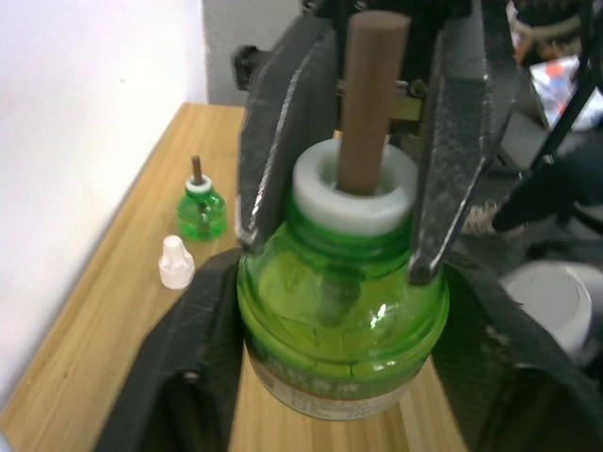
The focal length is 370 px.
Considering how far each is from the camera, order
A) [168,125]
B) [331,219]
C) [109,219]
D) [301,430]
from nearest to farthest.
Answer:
[331,219] < [301,430] < [109,219] < [168,125]

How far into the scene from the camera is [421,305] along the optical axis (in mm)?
67

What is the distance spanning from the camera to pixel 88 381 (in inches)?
9.37

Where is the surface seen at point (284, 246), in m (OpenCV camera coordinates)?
(-0.003, 0.004, 0.067)

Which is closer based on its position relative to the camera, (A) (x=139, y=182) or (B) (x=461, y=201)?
(B) (x=461, y=201)

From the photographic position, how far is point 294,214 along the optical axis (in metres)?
0.066

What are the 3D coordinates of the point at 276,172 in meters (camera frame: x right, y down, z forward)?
(-0.004, -0.010, 0.069)

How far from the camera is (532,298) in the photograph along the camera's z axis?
0.336 m

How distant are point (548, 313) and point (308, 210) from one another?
1.137 feet

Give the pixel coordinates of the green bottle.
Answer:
(343,314)

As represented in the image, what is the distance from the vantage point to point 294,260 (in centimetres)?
6.6

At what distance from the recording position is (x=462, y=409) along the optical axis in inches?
2.68

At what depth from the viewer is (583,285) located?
0.311 m

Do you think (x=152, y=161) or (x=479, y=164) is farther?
(x=152, y=161)

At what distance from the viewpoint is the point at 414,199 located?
60mm

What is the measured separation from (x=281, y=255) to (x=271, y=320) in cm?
1.2

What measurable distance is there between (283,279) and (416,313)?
0.025 metres
